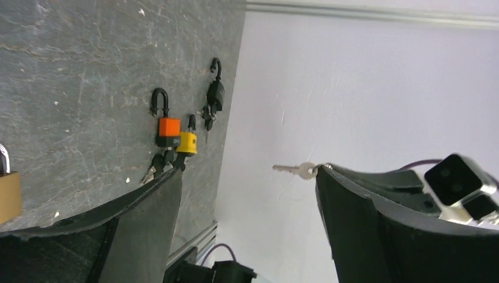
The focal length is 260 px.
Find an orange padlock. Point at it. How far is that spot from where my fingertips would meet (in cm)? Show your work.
Where the fingertips would meet: pixel (250, 174), depth ≈ 14.9 cm
Orange padlock: pixel (169, 125), depth ≈ 37.0 cm
Forward = object depth - fingertip depth = 37.0 - 14.9 = 22.1 cm
Right of the fingertips ≈ -12.1 cm
Down from the fingertips ≈ -4.3 cm
Distance = sqrt(forward^2 + right^2 + down^2) = sqrt(22.1^2 + (-12.1)^2 + (-4.3)^2) = 25.6 cm
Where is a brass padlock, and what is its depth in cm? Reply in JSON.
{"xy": [9, 177], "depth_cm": 16.8}
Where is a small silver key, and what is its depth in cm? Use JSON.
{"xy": [305, 170], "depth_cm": 20.3}
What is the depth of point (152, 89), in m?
0.34
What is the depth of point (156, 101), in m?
0.34
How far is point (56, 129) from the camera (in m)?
0.21
